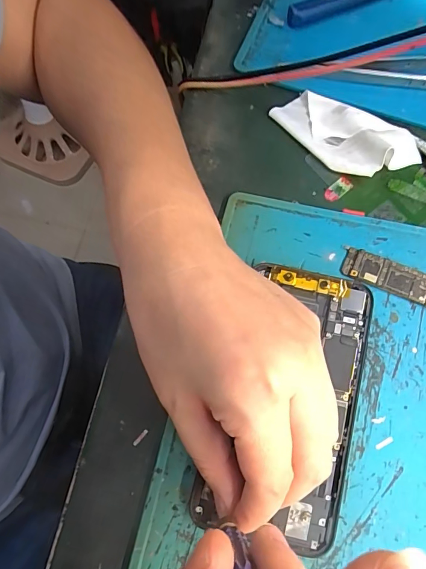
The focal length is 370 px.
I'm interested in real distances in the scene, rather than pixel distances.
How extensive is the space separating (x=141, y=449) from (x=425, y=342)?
17.4 centimetres

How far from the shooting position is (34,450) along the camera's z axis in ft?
1.103

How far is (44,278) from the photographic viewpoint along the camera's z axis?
16.67 inches

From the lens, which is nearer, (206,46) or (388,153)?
(388,153)

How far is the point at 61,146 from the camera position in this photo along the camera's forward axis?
120.9 cm

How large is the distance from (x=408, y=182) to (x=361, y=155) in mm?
36

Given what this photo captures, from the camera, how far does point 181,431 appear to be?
156 mm

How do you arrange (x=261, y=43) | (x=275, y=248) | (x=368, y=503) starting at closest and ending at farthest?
1. (x=368, y=503)
2. (x=275, y=248)
3. (x=261, y=43)

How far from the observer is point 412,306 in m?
0.213

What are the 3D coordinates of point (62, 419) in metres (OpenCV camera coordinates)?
(-0.146, 0.135, 0.358)

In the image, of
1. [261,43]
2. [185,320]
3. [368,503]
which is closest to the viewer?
[185,320]

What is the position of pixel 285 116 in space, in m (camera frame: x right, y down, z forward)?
(0.053, -0.112, 0.281)

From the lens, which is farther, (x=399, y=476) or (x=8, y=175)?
(x=8, y=175)

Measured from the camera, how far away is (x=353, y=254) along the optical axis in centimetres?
22.9

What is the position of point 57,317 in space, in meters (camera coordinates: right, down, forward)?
(-0.154, 0.038, 0.386)

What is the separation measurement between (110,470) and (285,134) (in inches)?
9.58

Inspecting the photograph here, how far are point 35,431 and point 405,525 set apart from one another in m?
0.308

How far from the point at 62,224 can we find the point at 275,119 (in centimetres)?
103.0

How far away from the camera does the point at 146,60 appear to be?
263 millimetres

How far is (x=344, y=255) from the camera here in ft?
0.757

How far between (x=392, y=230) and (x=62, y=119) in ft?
0.738

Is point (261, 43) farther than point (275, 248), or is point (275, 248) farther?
point (261, 43)

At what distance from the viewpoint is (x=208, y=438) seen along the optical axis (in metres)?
0.153
